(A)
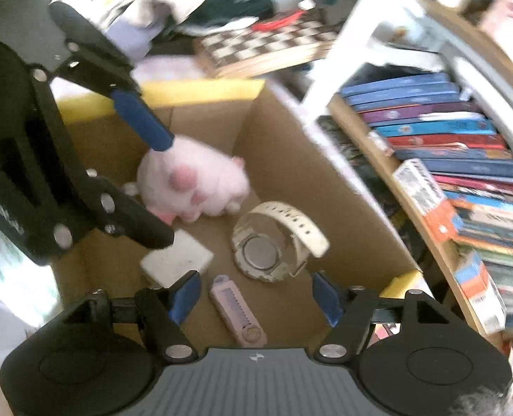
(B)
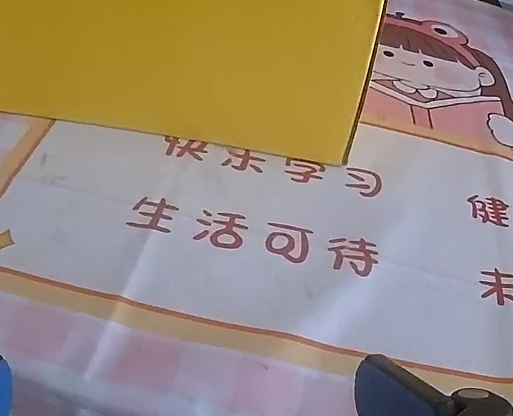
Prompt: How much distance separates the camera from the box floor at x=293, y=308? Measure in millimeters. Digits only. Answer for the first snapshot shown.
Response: 239

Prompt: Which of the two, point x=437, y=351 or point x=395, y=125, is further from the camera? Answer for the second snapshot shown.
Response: point x=395, y=125

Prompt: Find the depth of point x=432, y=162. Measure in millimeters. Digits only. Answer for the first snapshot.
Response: 372

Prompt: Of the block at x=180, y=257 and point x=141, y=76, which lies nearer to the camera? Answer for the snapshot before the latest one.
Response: block at x=180, y=257

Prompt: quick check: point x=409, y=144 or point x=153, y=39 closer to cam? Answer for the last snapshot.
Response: point x=153, y=39

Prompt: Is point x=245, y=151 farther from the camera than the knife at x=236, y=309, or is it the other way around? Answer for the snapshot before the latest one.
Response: point x=245, y=151

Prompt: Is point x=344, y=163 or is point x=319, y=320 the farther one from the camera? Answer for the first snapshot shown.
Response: point x=344, y=163

